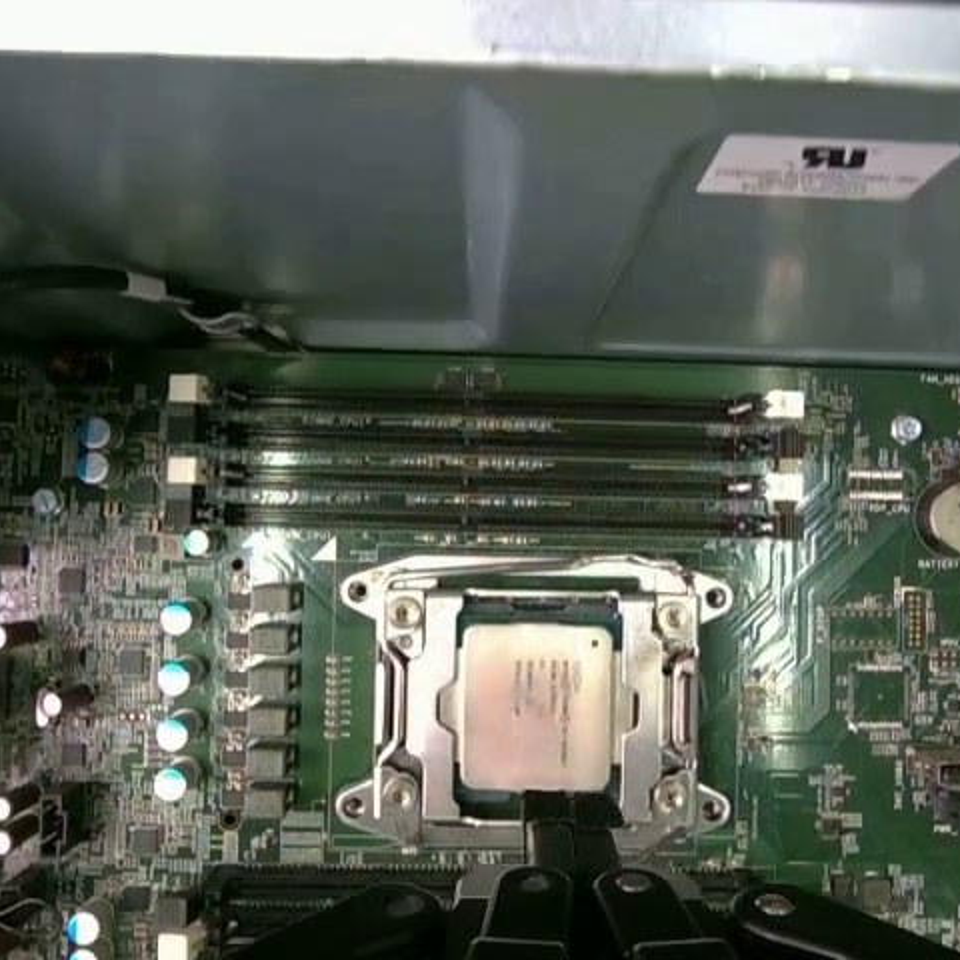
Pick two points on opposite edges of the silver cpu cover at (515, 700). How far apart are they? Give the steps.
Actual span ≈ 8.2 cm
Edge pixels: (376, 699), (694, 703)
Span in pixels = sqrt((694 - 376)^2 + (703 - 699)^2) = 318 px
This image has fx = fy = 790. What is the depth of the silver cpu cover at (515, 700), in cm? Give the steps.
Distance from the camera = focal length * actual span / span in pixels = 790 * 8.2 / 318 = 20.4 cm
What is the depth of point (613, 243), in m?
0.132
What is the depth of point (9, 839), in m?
0.191
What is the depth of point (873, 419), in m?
0.215
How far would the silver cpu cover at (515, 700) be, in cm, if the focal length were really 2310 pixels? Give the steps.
Distance from the camera = focal length * actual span / span in pixels = 2310 * 8.2 / 318 = 59.6 cm
